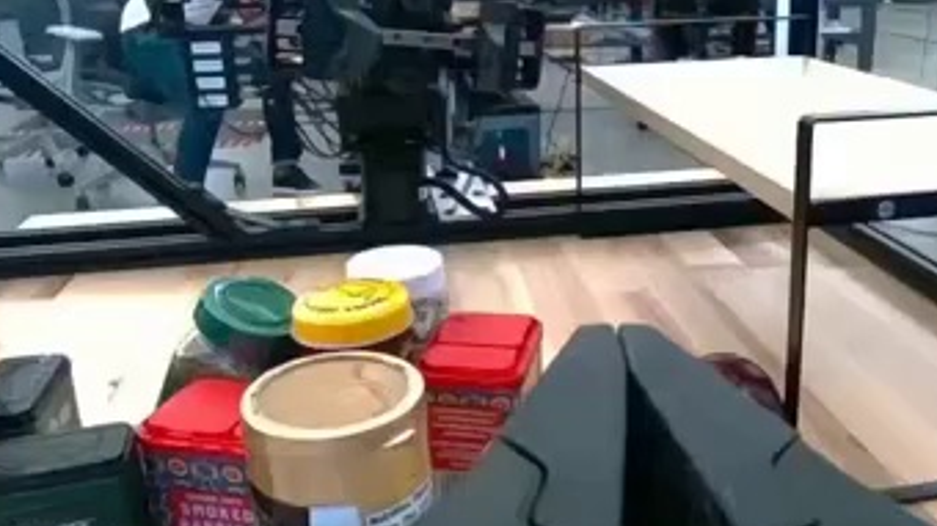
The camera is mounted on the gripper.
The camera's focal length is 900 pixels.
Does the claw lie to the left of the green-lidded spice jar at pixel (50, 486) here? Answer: No.
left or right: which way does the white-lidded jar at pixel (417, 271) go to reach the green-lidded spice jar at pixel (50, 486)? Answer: Left.
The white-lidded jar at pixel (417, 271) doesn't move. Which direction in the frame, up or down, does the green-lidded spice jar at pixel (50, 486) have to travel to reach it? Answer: Up.
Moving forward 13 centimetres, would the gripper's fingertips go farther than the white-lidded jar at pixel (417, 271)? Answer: No.
